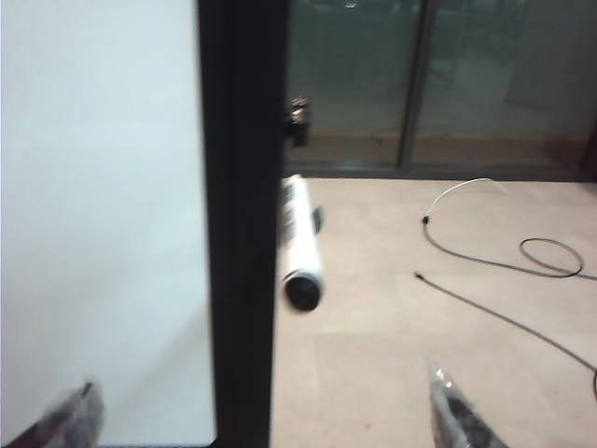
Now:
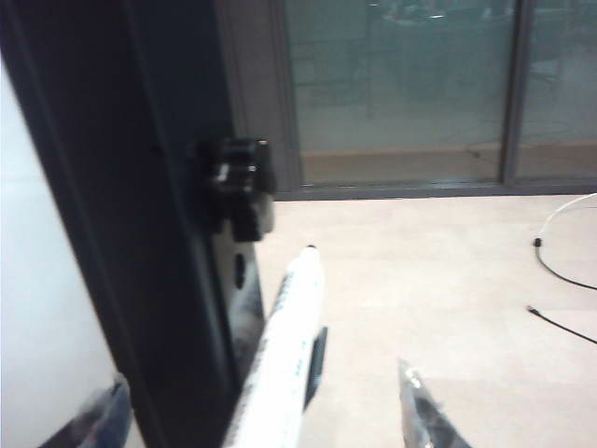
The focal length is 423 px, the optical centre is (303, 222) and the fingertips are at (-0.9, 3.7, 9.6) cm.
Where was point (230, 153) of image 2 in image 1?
[295, 105]
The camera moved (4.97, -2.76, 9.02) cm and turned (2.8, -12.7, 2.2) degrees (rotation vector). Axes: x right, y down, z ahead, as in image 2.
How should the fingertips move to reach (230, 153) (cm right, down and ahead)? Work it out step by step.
In image 1: (295, 105)
Lens distortion: small
Corrected for the turn = (295, 105) rotated by (-2.8, 12.7, -2.2) degrees = (385, 124)
Shift in x = 385 - 230 = 155 px
Pixels from centre = 385 - 303 = 82 px
Depth = (focal length × move right - pixels from centre × move ahead) / shift = (423 × 4.97 - 82 × 9.02) / 155 = (2102.31 - 739.64) / 155 = 1362.67 / 155 = 8.8 cm
Right of the camera = (x - centre x) × depth / focal length = (230 - 303) × 8.8 / 423 = -1.5 cm
Down from the camera = (y - centre y) × depth / focal length = (153 - 222) × 8.8 / 423 = -1.4 cm
From the fingertips = (right, down, depth) - fingertips = (-1.5, -1.4, 8.8) - (-0.9, 3.7, 9.6) = (-0.6, -5.1, -0.8) cm
Is that point where the fingertips would close? no
